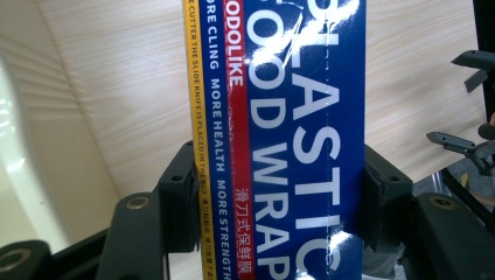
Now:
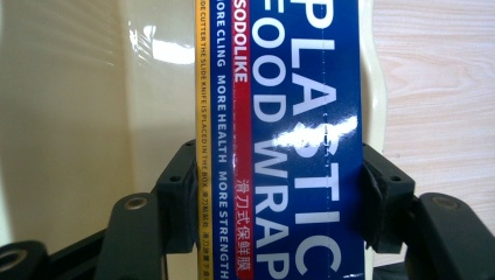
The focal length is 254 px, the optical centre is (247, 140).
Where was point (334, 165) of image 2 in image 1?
moved
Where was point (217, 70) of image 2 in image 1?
moved
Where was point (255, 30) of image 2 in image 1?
moved
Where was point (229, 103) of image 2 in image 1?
moved
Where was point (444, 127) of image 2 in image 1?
hidden
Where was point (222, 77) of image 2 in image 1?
moved
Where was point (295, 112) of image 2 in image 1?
moved
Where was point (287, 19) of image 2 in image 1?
moved
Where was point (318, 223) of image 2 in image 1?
moved
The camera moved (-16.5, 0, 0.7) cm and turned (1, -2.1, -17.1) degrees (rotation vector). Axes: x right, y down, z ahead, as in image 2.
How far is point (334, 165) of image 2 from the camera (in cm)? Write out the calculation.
Match in image 1: it moved, so can't triangulate
Depth by eye ≈ 7.9 cm
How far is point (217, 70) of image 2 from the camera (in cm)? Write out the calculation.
Match in image 1: it moved, so can't triangulate
Depth by eye ≈ 7.5 cm
